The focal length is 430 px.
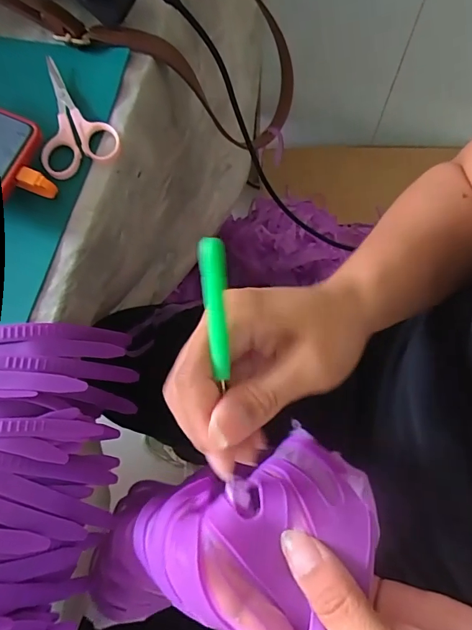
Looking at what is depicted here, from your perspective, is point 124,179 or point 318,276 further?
point 318,276

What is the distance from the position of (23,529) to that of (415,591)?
21.2 cm

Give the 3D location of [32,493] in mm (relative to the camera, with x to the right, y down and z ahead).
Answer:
(-119, 104, 250)

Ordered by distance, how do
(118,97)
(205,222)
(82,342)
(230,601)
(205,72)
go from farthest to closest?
(205,222), (205,72), (118,97), (82,342), (230,601)

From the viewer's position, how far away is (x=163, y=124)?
41.3 cm

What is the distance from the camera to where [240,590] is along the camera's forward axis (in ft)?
0.589

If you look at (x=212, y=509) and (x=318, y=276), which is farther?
(x=318, y=276)

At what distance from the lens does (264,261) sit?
727mm

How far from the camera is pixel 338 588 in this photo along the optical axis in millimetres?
175

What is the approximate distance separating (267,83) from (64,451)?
0.800 m

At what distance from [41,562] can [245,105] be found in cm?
75.0

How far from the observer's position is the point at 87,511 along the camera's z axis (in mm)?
281

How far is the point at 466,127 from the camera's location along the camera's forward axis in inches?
33.38

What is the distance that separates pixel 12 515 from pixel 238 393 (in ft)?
0.521

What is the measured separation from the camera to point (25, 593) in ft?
0.803

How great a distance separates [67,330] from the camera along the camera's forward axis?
0.291 meters

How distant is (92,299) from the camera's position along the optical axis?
342mm

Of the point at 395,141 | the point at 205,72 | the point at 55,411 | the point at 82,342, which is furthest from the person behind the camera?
the point at 395,141

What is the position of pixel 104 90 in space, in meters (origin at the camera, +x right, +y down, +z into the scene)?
(-0.107, -0.183, 0.349)

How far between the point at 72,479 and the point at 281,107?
441mm

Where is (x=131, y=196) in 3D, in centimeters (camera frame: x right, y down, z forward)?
(-9.4, -10.6, 38.3)
